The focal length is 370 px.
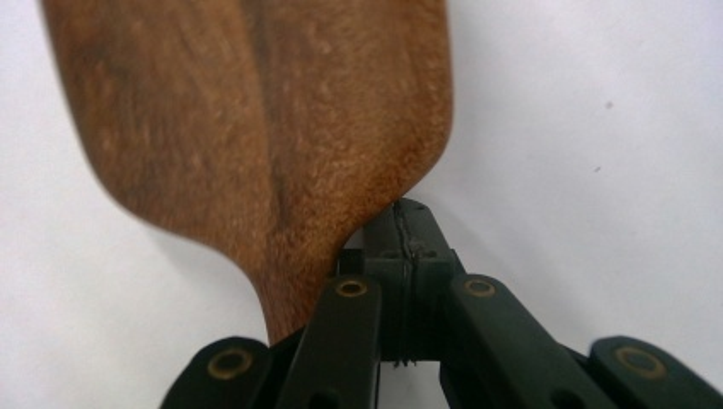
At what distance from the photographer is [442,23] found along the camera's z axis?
0.277ft

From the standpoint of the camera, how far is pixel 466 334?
2.45 inches

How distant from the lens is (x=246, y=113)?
90 millimetres

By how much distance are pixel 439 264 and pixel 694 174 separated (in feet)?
0.31

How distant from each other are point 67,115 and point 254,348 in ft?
0.30

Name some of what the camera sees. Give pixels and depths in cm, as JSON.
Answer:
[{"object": "brush", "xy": [254, 128], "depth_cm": 9.0}]

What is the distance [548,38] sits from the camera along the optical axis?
0.358ft

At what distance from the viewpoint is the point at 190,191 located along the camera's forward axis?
9.3 centimetres

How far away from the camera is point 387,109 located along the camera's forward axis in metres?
0.09

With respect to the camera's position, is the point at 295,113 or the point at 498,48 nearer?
the point at 295,113

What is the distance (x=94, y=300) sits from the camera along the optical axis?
112mm

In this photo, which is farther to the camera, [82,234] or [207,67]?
[82,234]

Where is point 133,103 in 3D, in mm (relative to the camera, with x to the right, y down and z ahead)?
(-55, -25, 90)

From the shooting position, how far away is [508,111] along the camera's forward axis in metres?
0.11

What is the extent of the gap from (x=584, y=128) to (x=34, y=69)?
0.538ft

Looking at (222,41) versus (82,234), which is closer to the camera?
(222,41)

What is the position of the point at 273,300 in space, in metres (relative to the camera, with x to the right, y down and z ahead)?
(-0.022, 0.024, 0.093)
